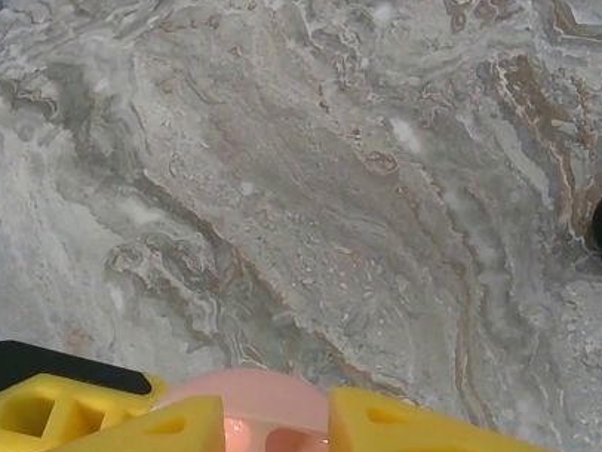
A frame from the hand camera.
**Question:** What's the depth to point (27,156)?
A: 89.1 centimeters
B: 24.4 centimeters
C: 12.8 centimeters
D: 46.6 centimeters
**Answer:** D

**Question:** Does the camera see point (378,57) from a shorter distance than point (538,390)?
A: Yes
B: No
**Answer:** B

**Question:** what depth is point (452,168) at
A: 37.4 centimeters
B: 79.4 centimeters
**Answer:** A

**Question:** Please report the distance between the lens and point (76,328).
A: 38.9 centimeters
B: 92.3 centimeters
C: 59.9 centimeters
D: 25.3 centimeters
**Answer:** A

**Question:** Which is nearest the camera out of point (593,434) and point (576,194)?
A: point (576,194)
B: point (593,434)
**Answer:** B

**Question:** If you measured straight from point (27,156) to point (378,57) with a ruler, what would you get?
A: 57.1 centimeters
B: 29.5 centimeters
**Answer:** B

